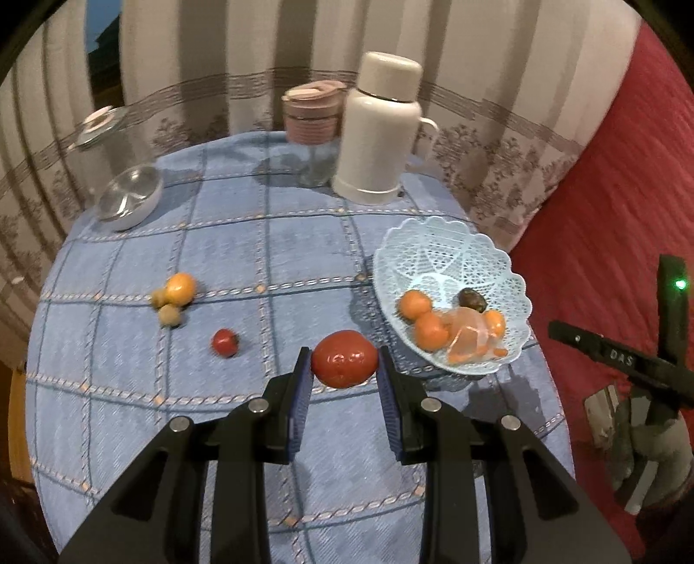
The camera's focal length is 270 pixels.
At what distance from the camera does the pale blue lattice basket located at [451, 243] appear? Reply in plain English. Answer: Approximately 35.8 cm.
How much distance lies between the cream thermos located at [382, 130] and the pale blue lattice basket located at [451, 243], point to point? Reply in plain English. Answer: Somewhere around 18.8 cm.
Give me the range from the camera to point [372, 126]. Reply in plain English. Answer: Somewhere near 32.0 cm.
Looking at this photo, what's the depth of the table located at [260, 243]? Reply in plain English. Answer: 34.4 cm from the camera.
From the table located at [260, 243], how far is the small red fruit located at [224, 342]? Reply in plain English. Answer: It's about 15.0 cm.
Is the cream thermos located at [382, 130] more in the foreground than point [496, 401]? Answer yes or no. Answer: No
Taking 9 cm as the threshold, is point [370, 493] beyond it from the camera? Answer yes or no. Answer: Yes
